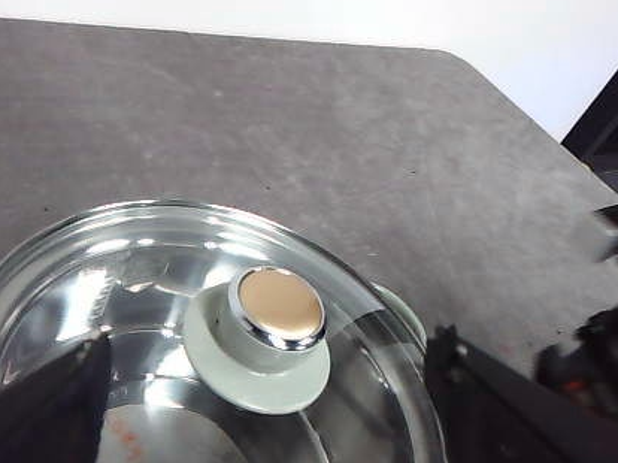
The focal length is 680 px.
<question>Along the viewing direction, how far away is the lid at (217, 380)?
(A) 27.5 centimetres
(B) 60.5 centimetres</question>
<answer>A</answer>
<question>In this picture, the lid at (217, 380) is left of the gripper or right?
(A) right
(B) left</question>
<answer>B</answer>
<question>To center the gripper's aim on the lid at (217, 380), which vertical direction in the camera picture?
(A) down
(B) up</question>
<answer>A</answer>
